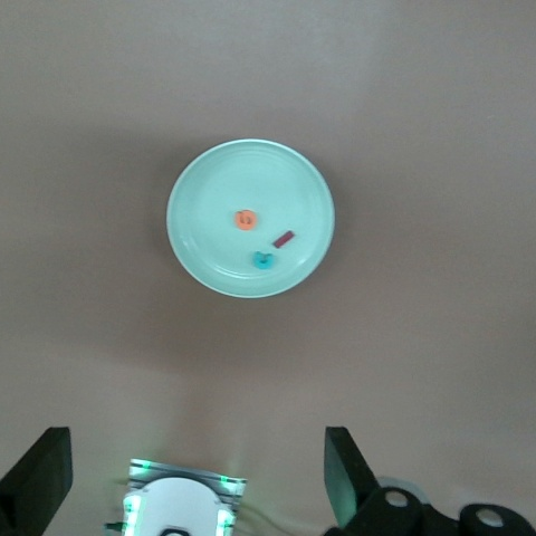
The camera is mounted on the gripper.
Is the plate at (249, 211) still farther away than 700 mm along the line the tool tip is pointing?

No.

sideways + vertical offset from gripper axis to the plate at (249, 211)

Right by 38 mm; up by 105 mm.

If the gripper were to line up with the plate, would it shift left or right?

Right.

